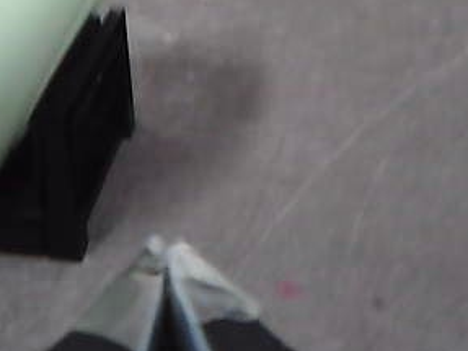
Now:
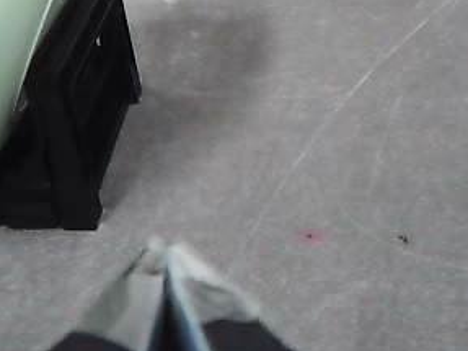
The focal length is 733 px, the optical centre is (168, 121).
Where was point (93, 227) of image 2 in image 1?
[79, 259]
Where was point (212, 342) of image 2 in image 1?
on the gripper
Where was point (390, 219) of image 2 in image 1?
[366, 283]
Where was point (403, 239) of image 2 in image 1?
[377, 303]
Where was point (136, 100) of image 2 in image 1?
[129, 136]
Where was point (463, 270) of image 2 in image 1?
[431, 340]
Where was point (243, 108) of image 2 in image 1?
[233, 156]
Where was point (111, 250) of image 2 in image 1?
[95, 285]
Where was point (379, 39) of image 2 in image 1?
[368, 103]
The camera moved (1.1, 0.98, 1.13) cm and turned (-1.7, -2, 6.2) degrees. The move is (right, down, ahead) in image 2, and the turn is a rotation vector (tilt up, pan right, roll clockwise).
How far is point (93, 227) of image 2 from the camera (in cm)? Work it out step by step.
Same point in image 1: (79, 259)
Lens distortion: small
With the camera's turn undone = (79, 259) rotated by (1.7, 2, -6.2) degrees = (119, 244)
Disparity in x = 119 - 93 = 26 px
Pixels from centre = 119 - 168 = -49 px
Depth = (focal length · move right - pixels from centre · move ahead) / disparity = (733 · 1.1 - (-49) · 1.13) / 26 = (806.3 - (-55.37)) / 26 = 861.67 / 26 = 33.1 cm
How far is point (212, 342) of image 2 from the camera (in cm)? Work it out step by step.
Same point in image 1: it moves with the camera, so can't triangulate
Estimated depth ≈ 9.4 cm
